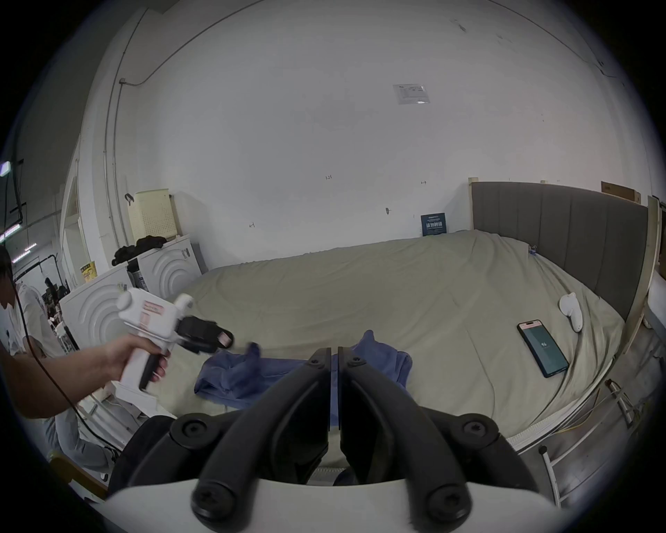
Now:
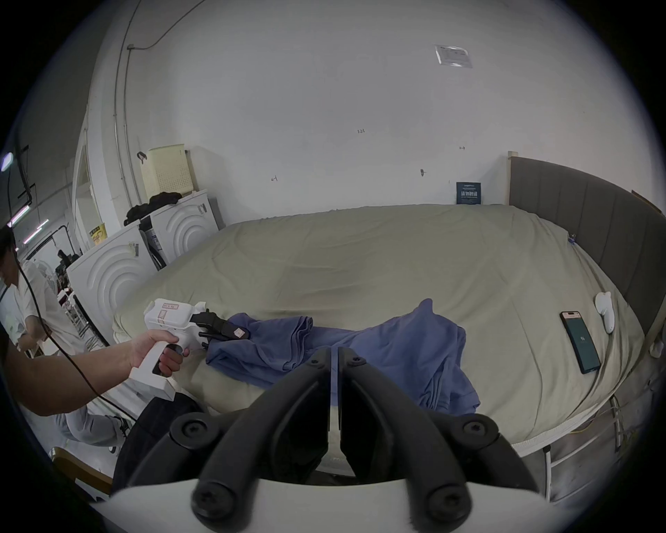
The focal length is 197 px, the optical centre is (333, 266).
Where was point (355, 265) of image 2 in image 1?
[320, 306]
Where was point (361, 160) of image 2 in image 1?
[330, 205]
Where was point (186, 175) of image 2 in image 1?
[170, 219]
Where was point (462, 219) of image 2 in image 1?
[425, 251]
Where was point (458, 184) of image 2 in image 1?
[423, 217]
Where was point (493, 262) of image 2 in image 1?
[448, 289]
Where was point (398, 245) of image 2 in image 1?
[360, 283]
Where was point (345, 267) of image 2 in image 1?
[311, 307]
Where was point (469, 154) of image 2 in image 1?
[431, 187]
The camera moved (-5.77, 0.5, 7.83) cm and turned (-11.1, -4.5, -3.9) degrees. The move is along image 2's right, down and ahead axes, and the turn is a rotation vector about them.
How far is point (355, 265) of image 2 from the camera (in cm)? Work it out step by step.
Match in image 1: (320, 306)
Lens distortion: small
Without the rotation = (320, 306) rotated by (11.1, 4.5, 3.9) degrees = (334, 267)
Disparity in x = 334 - 355 = -21 px
Pixels from centre = 334 - 333 = 1 px
Depth = (focal length * move right - pixels from centre * move ahead) / disparity = (197 * (-5.77) - 1 * 7.83) / (-21) = (-1136.69 - 7.83) / (-21) = -1144.52 / (-21) = 54.5 cm
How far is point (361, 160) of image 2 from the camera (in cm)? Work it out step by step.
Match in image 1: (330, 205)
Lens distortion: too large to triangulate
Depth by eye ~ 108.0 cm
